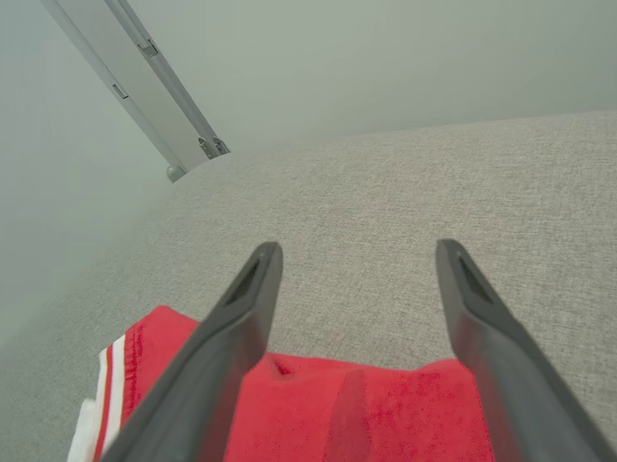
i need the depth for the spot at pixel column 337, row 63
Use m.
~0.69 m.
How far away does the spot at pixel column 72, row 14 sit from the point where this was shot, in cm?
~83 cm.
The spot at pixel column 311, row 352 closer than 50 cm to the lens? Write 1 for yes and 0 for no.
1
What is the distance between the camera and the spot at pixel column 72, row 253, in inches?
~33 in.
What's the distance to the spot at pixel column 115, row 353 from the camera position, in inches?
~9 in.
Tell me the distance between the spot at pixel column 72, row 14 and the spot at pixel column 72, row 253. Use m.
~0.50 m.
